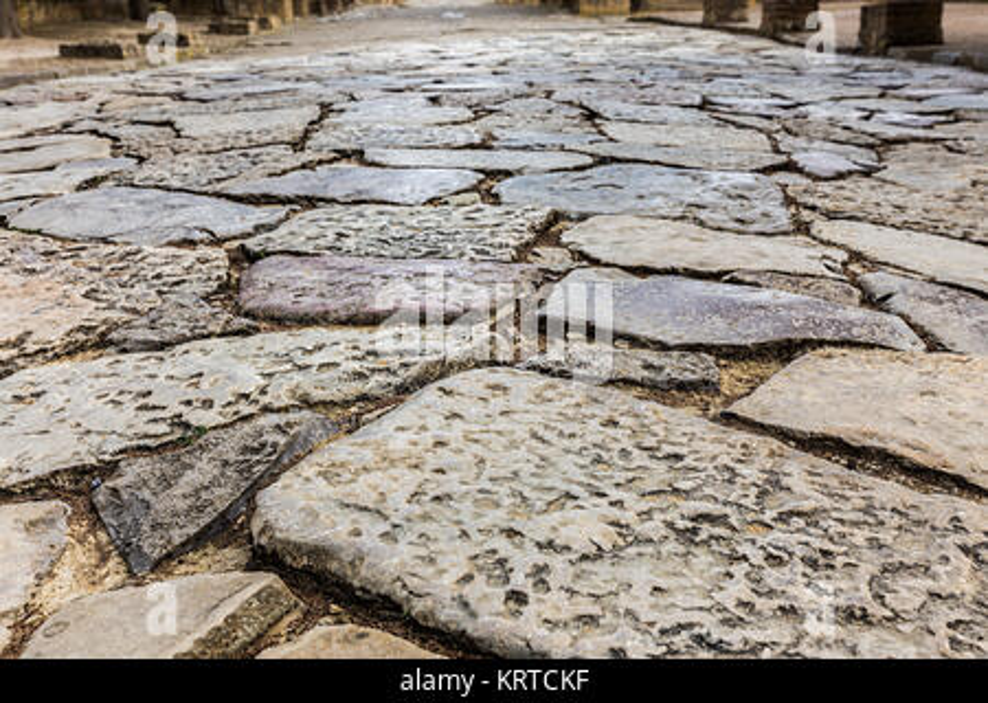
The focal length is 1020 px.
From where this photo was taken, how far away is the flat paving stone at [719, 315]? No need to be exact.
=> roughly 1.9 meters
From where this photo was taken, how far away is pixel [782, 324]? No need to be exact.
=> roughly 1.9 meters
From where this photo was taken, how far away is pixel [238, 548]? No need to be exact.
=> roughly 1.3 meters
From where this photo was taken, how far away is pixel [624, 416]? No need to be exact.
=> roughly 1.6 meters
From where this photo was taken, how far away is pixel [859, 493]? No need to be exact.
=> roughly 1.4 meters
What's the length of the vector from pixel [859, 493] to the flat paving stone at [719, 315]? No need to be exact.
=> roughly 0.6 meters
